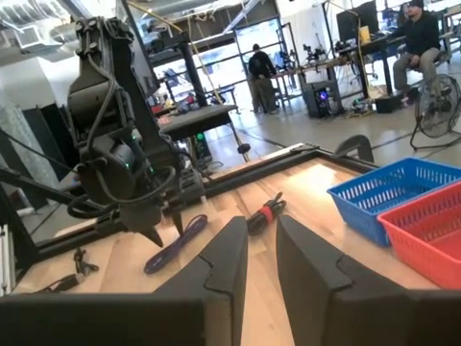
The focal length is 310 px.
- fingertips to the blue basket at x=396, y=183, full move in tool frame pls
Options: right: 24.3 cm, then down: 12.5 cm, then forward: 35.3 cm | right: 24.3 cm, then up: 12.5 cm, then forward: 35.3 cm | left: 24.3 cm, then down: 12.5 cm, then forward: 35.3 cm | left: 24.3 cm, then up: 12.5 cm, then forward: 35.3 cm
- right: 24.3 cm, then down: 12.5 cm, then forward: 35.3 cm
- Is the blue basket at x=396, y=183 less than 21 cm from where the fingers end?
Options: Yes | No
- No
